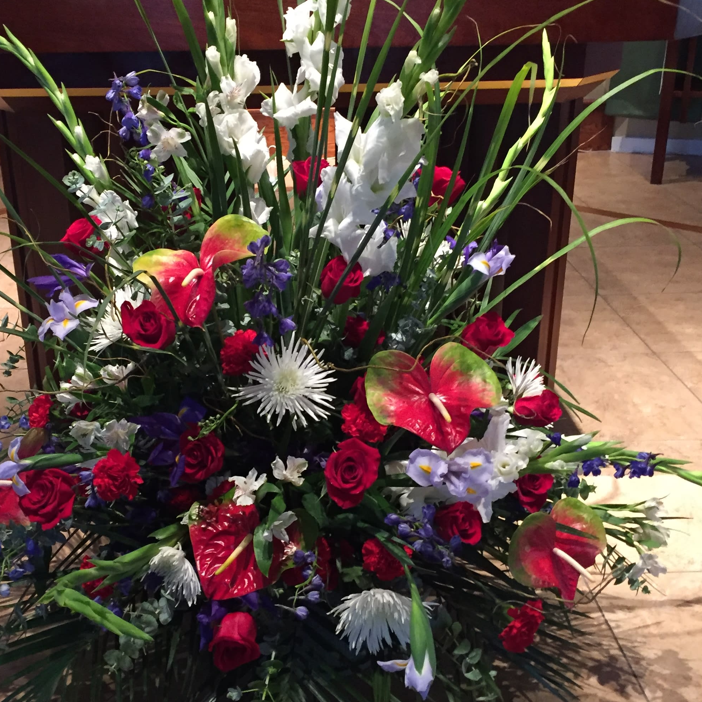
estimated depth of the white chrysanthemum at [289, 385] (metres):
1.32
sensor-to-spot at [258, 449] distance (metres):
1.43
the spot at [143, 428] distance from the white chrysanthemum at [289, 385] (metres):
0.17
sensor-to-spot at [383, 508] distance (metres):
1.37
camera-to-spot at [224, 139] distance (metres):
1.29
3D dist the spot at [224, 139] to the spot at [258, 449] (metres):
0.33
depth of the spot at [143, 428] (metres):
1.40
